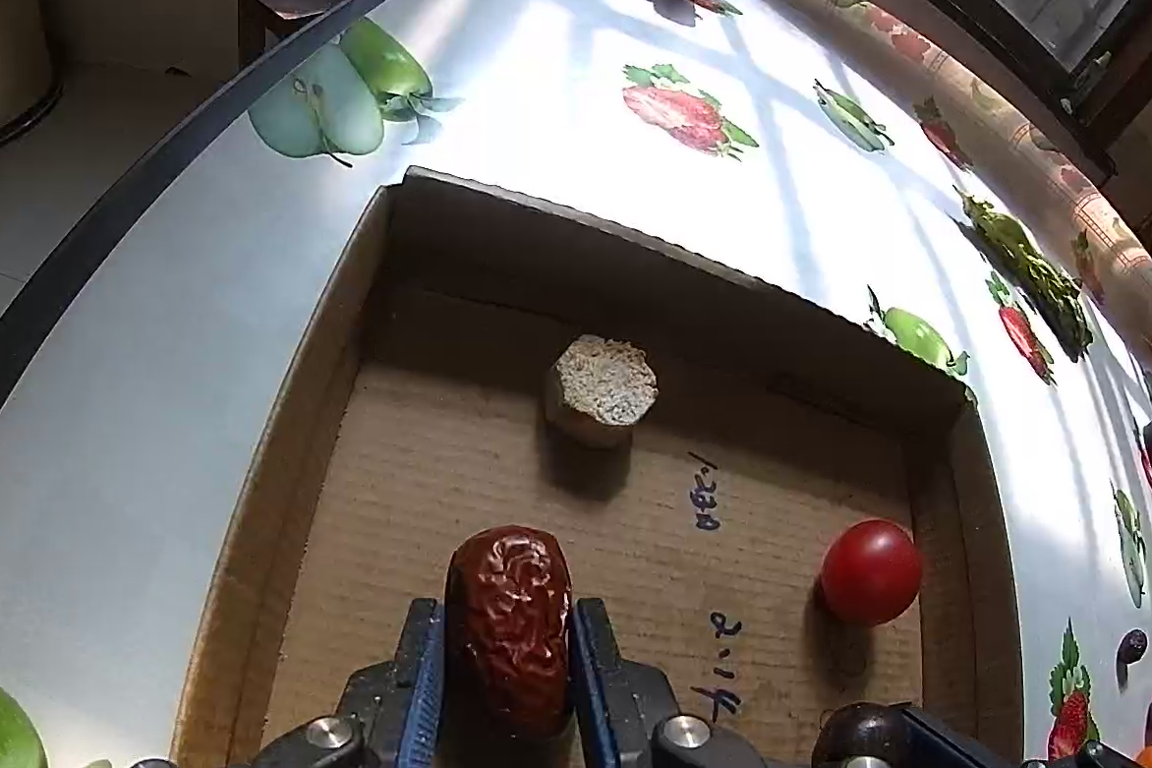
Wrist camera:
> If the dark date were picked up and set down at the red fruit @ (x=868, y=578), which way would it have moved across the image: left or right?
right
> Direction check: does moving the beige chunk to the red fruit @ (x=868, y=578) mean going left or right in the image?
right
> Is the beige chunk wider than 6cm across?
no
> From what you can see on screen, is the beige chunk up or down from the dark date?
up
